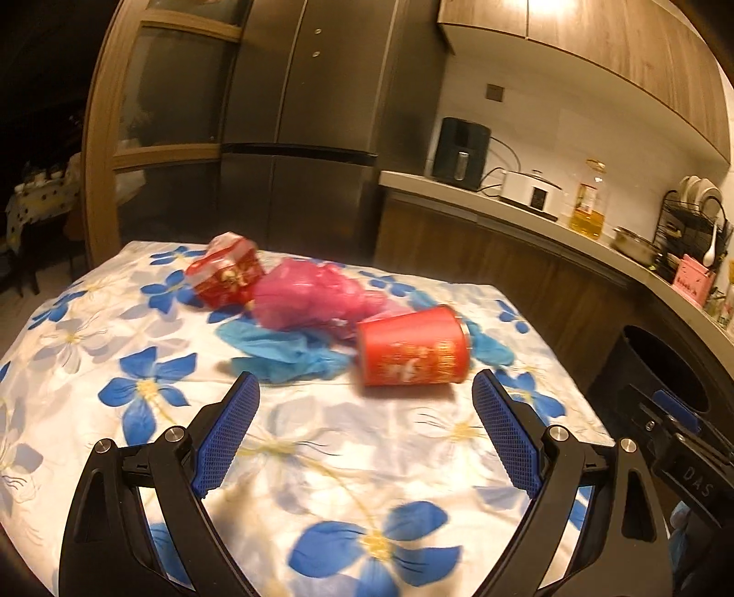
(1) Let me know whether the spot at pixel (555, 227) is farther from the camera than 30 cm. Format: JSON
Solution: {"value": true}
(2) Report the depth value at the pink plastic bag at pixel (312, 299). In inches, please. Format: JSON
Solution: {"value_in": 8.2}
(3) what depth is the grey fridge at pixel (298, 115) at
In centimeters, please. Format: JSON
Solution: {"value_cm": 77.3}
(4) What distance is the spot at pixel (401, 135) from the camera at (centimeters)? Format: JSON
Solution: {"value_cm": 90.1}
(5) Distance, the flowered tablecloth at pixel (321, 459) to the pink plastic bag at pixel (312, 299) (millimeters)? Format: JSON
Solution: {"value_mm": 115}
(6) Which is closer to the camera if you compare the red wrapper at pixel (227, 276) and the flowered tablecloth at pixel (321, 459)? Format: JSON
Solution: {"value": "flowered tablecloth"}
